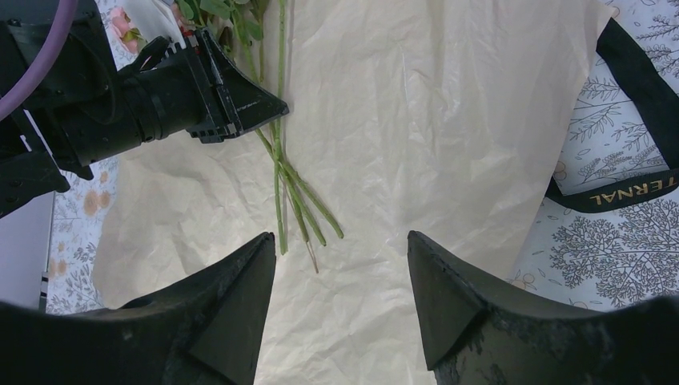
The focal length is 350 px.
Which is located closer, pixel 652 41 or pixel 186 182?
pixel 652 41

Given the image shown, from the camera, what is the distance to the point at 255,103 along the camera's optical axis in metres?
0.36

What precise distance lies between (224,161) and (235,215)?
73 millimetres

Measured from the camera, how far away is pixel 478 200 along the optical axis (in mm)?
315

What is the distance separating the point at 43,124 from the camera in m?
0.23

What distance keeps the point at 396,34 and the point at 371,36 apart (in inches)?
1.11

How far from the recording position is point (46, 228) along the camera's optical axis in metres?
0.71

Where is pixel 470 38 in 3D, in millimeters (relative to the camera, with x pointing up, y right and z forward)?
(138, 112, 302)

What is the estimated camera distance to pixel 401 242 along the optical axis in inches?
13.57

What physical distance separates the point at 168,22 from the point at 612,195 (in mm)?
383

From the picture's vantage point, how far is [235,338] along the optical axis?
0.10m

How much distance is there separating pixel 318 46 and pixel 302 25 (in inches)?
1.56

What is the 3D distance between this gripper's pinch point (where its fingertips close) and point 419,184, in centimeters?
20.8

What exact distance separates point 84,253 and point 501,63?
0.69 meters

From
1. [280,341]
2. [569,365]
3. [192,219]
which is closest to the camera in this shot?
[569,365]

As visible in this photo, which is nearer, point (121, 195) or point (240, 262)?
point (240, 262)

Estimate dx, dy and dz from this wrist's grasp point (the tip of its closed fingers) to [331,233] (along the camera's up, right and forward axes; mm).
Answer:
(-22, -12, 230)

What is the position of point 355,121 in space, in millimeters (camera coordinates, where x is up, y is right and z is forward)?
(81, 14, 373)

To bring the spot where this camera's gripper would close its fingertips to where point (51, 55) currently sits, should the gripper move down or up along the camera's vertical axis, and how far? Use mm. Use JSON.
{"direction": "up", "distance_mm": 101}

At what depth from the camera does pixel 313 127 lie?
1.294ft

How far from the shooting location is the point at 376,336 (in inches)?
13.75

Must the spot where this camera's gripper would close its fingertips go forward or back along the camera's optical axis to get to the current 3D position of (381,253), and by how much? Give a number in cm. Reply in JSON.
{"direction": "forward", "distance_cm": 20.4}

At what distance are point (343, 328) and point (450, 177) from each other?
19.0 cm

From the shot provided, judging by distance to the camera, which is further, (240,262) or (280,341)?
(280,341)

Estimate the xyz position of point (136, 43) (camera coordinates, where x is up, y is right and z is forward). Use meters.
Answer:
(0.224, -0.304, 0.504)

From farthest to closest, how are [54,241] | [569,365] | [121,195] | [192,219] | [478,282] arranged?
1. [54,241]
2. [121,195]
3. [192,219]
4. [478,282]
5. [569,365]

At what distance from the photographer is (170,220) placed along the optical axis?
1.565ft
